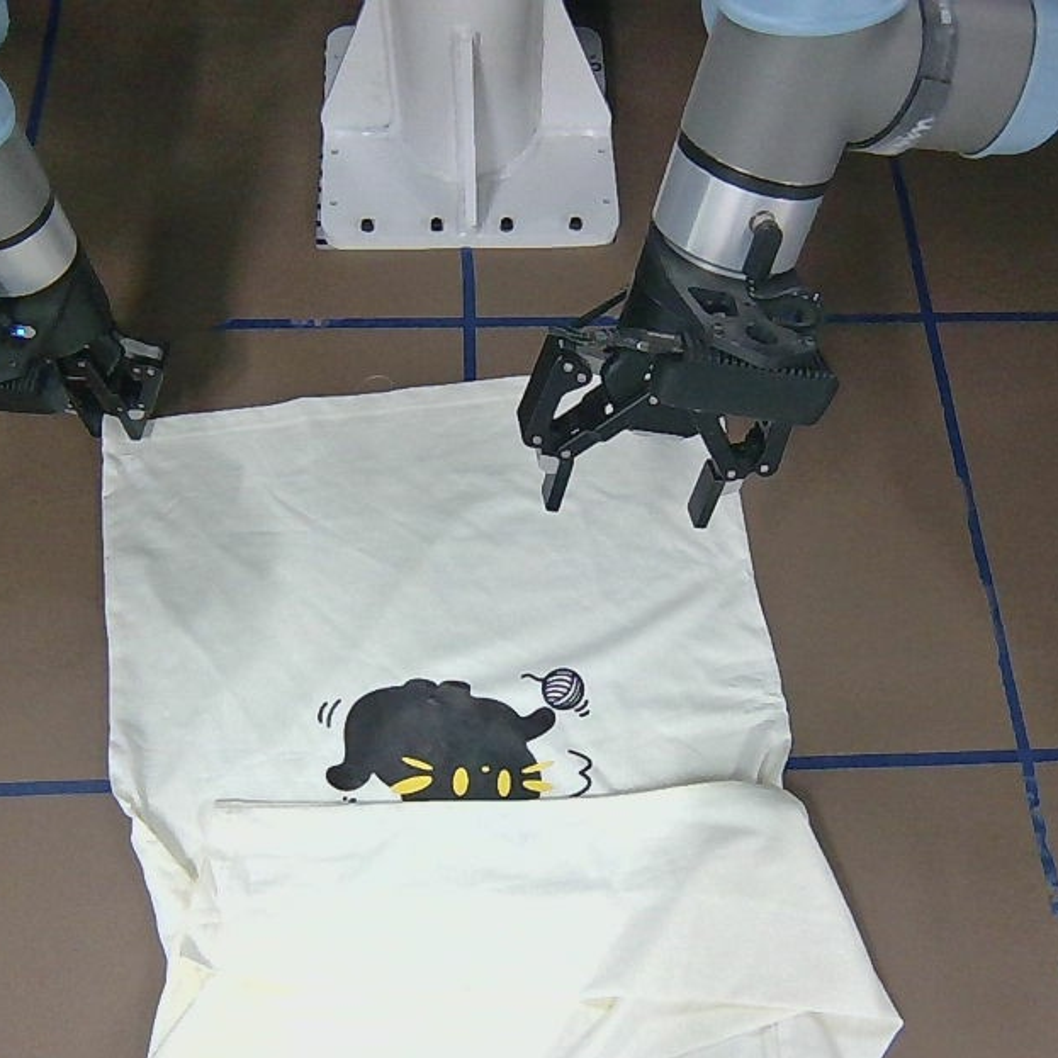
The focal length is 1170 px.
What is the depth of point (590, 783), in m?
0.833
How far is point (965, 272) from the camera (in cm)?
105.6
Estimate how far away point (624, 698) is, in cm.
85.8
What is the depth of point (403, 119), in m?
1.036
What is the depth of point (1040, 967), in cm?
79.6
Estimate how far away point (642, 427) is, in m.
0.640
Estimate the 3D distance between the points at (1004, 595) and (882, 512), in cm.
11.4
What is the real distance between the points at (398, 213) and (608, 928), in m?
0.637
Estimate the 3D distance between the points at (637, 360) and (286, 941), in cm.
43.6
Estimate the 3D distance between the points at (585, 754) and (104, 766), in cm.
33.7
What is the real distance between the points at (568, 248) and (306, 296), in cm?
23.1
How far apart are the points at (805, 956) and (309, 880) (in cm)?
33.3
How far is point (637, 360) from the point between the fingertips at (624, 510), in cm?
10.9
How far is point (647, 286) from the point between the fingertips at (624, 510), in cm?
15.5
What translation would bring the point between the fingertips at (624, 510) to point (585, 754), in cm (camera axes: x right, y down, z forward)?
-2.0, 16.2, 14.7
